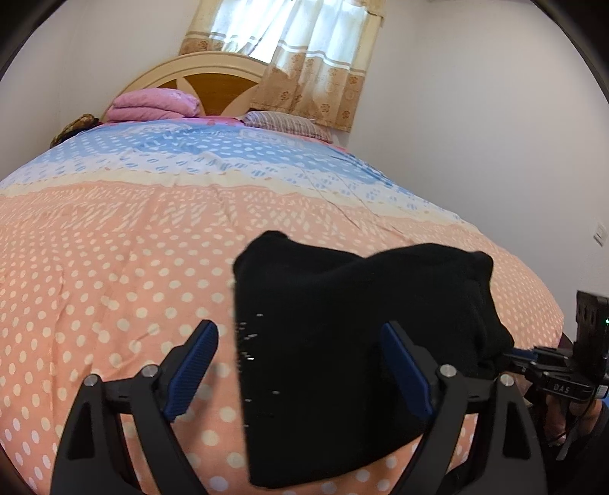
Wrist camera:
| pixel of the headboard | column 198, row 76 |
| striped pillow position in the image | column 286, row 124 |
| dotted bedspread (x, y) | column 114, row 267 |
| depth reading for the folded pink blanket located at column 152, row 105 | 94.3 centimetres |
